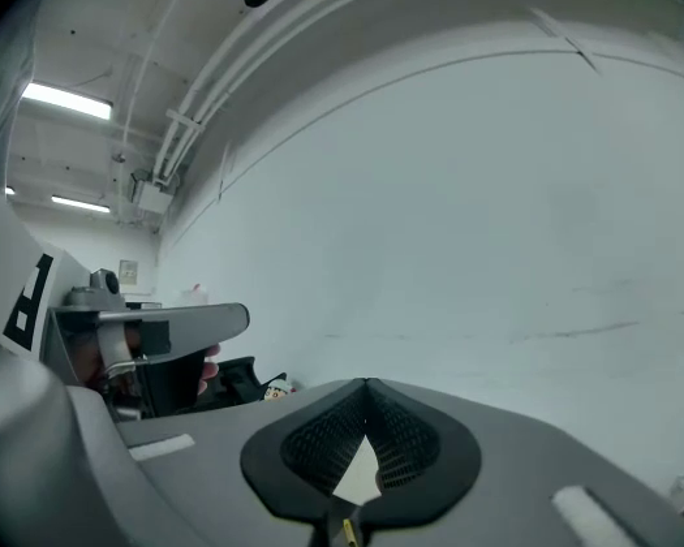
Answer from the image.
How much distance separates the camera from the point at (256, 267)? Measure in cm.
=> 104.6
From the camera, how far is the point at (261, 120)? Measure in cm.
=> 137.6
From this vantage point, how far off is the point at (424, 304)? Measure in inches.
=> 20.8
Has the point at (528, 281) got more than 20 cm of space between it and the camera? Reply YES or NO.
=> YES
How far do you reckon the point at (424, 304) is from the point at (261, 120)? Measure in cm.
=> 184.3
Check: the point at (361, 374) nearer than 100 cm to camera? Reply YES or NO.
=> YES
